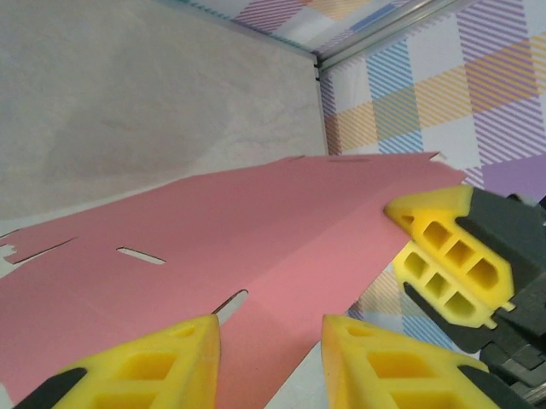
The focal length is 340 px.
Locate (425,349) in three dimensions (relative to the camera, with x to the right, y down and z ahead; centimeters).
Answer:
(3.3, 3.0, 6.9)

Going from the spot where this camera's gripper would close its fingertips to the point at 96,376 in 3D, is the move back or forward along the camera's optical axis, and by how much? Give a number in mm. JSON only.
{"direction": "back", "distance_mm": 32}

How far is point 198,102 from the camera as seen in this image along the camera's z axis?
49.1cm

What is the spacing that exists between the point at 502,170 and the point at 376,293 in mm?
329

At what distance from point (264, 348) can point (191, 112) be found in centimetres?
43.9

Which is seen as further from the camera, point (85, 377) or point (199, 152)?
point (199, 152)

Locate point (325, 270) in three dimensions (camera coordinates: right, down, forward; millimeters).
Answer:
(21, 24, 124)

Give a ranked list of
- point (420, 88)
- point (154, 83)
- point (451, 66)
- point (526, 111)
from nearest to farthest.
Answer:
1. point (154, 83)
2. point (526, 111)
3. point (451, 66)
4. point (420, 88)

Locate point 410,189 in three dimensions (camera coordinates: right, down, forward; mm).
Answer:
(85, -10, 198)

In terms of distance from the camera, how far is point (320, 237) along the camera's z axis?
0.469 ft

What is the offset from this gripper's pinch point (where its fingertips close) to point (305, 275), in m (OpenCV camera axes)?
(0.013, -0.010, 0.028)

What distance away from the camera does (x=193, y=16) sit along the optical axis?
0.50m

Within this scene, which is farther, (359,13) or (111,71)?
(359,13)

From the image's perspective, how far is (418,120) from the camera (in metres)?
0.62

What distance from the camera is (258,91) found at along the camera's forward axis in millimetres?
576

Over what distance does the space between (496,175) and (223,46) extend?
0.49 metres

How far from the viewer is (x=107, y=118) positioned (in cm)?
39.9

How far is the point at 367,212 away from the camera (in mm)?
165

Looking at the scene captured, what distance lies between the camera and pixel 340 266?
127 mm

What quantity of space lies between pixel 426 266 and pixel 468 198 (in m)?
0.04

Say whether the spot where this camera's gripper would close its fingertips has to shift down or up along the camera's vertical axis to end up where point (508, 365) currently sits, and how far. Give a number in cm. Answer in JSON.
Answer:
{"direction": "down", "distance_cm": 2.8}

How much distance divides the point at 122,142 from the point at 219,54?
0.747ft

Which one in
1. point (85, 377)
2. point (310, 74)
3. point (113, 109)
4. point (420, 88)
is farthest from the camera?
point (310, 74)

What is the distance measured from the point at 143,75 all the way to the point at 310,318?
431 millimetres

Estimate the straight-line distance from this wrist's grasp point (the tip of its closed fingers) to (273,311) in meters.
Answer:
0.01

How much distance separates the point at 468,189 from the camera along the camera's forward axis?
15.5 centimetres

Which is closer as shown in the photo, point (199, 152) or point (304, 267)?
point (304, 267)
